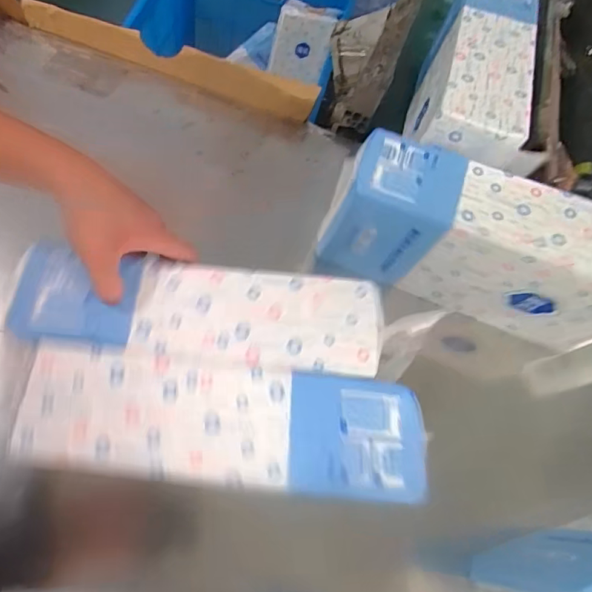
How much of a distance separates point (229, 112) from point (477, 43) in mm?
328

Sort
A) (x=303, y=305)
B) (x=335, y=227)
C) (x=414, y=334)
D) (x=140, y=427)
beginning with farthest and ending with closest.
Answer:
(x=335, y=227), (x=414, y=334), (x=303, y=305), (x=140, y=427)

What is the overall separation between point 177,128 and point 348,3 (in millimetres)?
948

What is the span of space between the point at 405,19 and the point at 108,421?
0.827 metres

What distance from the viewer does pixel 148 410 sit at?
0.367 meters

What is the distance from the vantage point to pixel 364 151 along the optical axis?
1.665 feet

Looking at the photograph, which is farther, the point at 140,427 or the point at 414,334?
the point at 414,334

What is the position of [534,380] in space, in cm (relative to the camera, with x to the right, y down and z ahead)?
(30.4, 10.6, 71.3)

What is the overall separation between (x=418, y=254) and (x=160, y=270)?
0.283 meters

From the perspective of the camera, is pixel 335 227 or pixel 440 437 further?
pixel 440 437

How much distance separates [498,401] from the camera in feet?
2.588

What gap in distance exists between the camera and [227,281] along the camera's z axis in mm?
425

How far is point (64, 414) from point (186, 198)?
0.407 meters

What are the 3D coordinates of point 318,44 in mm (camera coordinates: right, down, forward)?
(55, -697, 1308)

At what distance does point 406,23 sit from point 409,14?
20 mm

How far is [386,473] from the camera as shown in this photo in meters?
0.393

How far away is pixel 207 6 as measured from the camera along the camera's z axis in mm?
1367

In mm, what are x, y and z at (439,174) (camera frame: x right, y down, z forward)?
(139, -125, 510)

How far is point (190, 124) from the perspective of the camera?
67.7 centimetres

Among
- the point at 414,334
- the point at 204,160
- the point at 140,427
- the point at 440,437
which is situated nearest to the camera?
the point at 140,427

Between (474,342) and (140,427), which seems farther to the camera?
(474,342)

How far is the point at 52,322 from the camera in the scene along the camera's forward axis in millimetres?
381

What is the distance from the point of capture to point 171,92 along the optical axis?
27.12 inches
